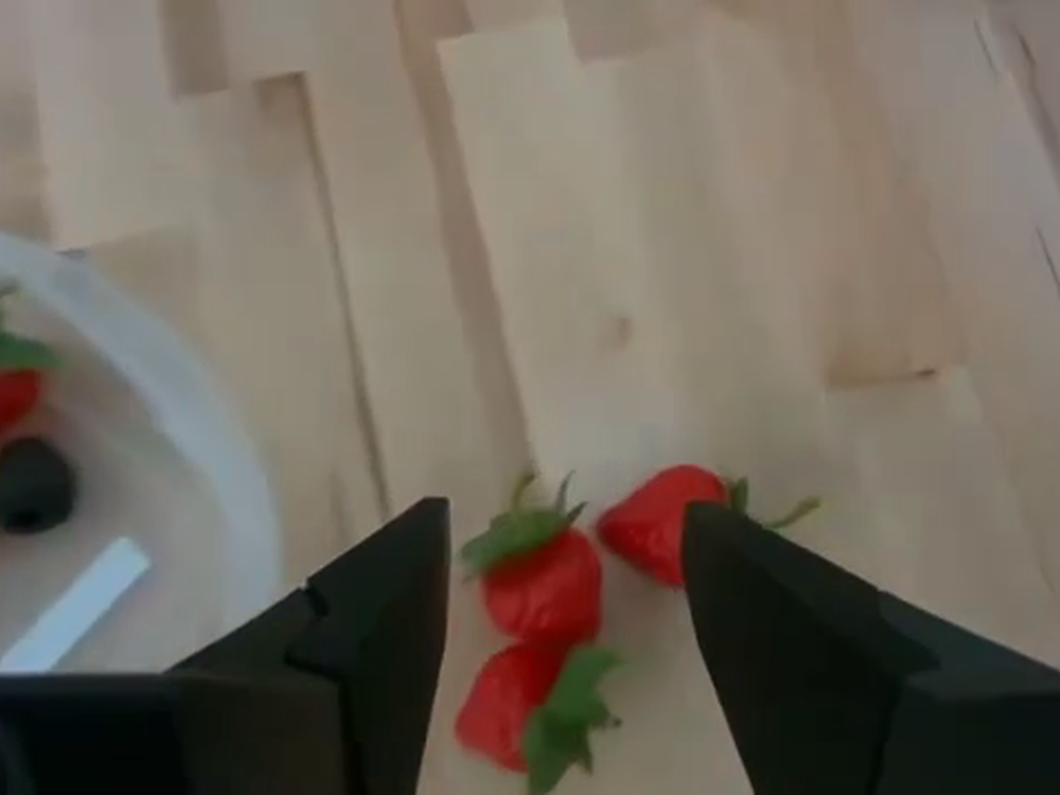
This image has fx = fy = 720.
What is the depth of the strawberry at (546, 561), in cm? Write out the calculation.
True span ≈ 2.9 cm
Opposite edges: (482, 583), (593, 546)
Apparent span = √((593 − 482)² + (583 − 546)²) = 117 px
Depth = focal length × true span ÷ apparent span = 720 × 2.9 ÷ 117 = 17.8 cm
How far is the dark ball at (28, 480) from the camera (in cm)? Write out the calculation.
True span ≈ 2.5 cm
Opposite edges: (28, 438), (28, 533)
Apparent span = 533 − 438 = 95 px
Depth = focal length × true span ÷ apparent span = 720 × 2.5 ÷ 95 = 18.9 cm
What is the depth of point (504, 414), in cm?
21.0
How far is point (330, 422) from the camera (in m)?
0.210
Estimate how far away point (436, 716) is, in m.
0.193
